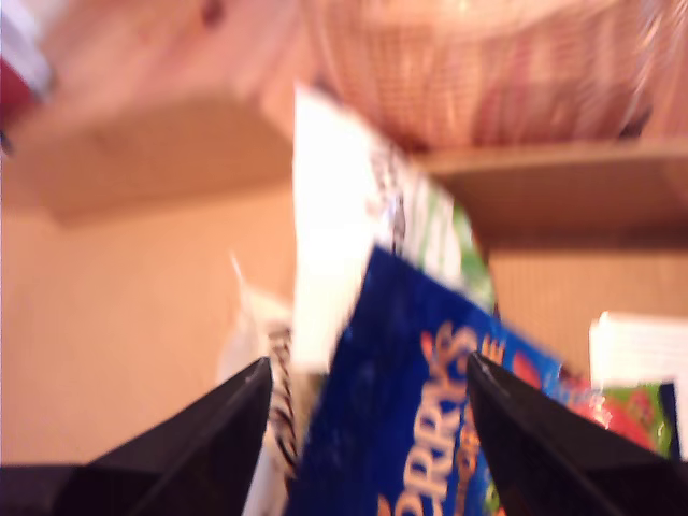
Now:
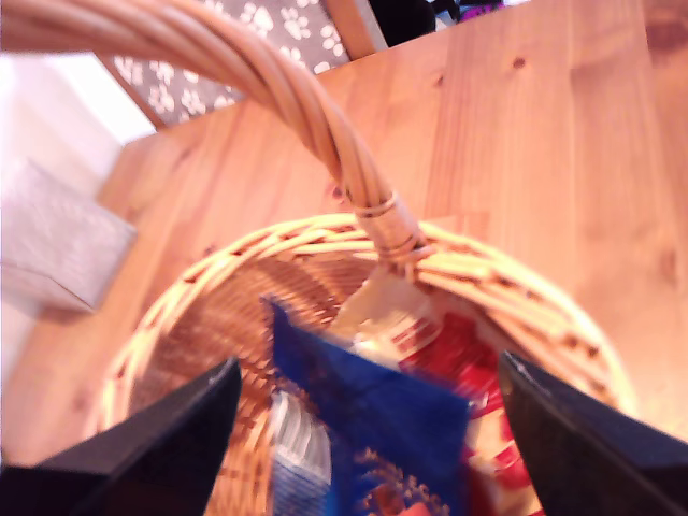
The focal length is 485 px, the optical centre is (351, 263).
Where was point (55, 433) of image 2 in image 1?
[122, 71]
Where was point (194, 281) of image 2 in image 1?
out of view
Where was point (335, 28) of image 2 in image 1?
out of view
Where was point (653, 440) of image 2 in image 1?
on the gripper
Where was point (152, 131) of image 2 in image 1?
out of view
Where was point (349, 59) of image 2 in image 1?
out of view
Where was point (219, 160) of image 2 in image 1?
out of view
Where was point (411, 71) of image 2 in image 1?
out of view
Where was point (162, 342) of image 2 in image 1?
out of view
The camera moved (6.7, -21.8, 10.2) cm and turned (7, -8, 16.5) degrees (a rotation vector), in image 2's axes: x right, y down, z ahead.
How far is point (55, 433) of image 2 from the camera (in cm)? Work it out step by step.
Same point in image 1: (122, 71)
Lens distortion: small
Without the rotation = (122, 71) rotated by (-7, 8, -16.5) degrees = (173, 201)
Parallax in y = 201 - 433 = -232 px
Pixels from centre = 201 - 263 = -62 px
Depth = (focal length × move down - pixels from centre × move ahead) / parallax = (485 × (-21.8) - (-62) × 10.2) / (-232) = (-10573 - (-632.4)) / (-232) = -9940.6 / (-232) = 42.8 cm
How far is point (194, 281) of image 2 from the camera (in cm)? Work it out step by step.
Same point in image 1: out of view, so can't triangulate
Depth by eye ≈ 23.1 cm
